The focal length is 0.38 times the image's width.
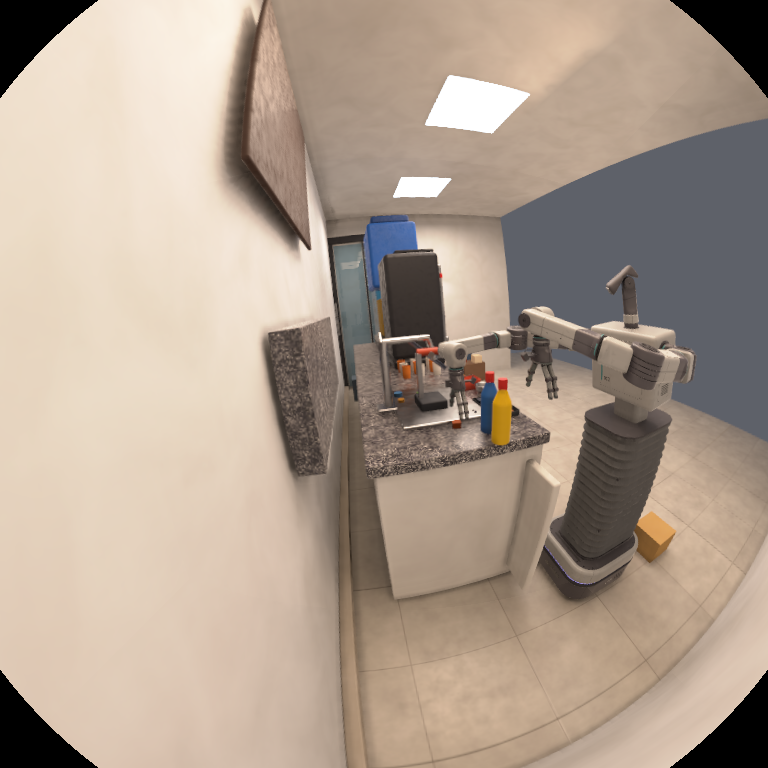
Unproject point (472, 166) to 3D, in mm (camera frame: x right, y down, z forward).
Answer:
(1032, -2535, 2585)

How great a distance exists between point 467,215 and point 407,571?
5.472 m

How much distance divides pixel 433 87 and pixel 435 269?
1.484m

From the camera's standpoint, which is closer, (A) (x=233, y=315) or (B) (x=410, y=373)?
(A) (x=233, y=315)

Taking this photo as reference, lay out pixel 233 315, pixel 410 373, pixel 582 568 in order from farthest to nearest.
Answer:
pixel 410 373 > pixel 582 568 > pixel 233 315

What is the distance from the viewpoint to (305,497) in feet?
3.369

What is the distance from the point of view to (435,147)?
217.7 centimetres

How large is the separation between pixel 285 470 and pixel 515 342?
1056 mm

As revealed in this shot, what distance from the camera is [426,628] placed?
1.020 meters

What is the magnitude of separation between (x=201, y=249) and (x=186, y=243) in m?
0.057

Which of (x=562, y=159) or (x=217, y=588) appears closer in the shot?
(x=217, y=588)

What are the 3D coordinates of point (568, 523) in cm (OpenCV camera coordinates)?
(91.3, 69.0, 110.8)

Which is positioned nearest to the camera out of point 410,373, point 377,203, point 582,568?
point 582,568

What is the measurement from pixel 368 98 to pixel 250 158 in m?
1.818

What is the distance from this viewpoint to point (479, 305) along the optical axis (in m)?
5.053

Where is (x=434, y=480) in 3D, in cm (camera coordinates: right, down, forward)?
(18.8, 36.0, 102.4)

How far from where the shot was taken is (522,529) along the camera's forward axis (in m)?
1.087

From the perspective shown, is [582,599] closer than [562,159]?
Yes

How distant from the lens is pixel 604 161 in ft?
6.024

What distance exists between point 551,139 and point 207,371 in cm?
328.8

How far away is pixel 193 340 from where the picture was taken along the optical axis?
401 mm

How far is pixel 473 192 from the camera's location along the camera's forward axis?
135.24 inches

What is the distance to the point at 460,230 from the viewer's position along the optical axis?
4650 millimetres
